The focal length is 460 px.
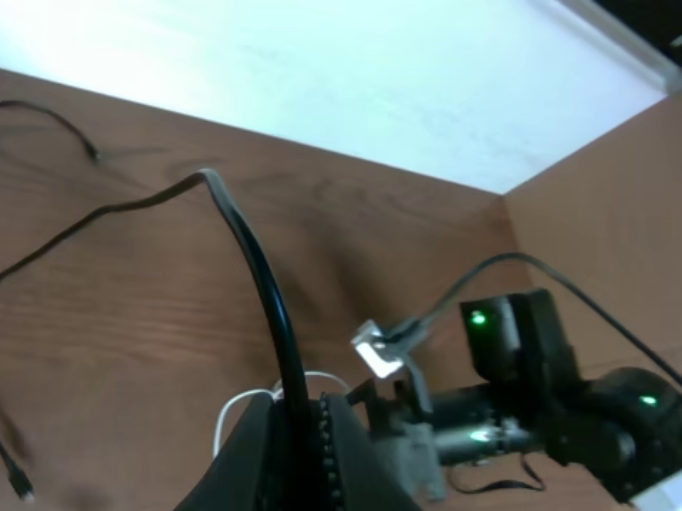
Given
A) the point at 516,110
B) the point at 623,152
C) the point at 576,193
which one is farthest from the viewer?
the point at 576,193

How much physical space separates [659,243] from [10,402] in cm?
98.6

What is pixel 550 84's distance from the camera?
77.2cm

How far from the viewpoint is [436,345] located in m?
0.772

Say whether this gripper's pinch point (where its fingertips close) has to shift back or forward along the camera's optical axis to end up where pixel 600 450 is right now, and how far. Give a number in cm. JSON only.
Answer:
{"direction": "forward", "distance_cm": 21.3}

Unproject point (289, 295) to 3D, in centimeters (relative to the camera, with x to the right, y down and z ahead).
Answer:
(-7.2, 5.6, 63.1)

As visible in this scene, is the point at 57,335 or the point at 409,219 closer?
the point at 57,335

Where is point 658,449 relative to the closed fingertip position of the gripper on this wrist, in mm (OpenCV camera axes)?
(204, 85, 205)

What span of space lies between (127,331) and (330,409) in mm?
462

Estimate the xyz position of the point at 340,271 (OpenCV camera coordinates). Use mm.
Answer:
(-3, 25, 708)

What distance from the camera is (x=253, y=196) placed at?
2.176ft

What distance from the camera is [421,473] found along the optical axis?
1.115 feet

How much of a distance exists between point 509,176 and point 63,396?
3.072 feet

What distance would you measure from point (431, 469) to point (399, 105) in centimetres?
55.9

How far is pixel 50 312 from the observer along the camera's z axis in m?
0.441

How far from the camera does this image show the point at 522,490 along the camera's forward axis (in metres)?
0.757

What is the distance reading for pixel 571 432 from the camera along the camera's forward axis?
32.2cm

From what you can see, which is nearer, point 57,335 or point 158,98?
point 57,335

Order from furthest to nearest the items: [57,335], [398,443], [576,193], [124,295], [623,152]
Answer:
[576,193] → [623,152] → [124,295] → [57,335] → [398,443]

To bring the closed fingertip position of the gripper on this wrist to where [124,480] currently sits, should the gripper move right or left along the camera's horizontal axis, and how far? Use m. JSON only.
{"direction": "left", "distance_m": 0.199}

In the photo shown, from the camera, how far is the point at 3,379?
0.396 m

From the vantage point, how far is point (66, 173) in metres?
0.507

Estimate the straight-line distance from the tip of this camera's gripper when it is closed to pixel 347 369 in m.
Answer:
0.562

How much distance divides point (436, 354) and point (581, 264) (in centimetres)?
40.3

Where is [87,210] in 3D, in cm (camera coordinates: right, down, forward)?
(-29.1, -5.1, 50.5)

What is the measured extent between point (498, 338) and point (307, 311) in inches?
12.51
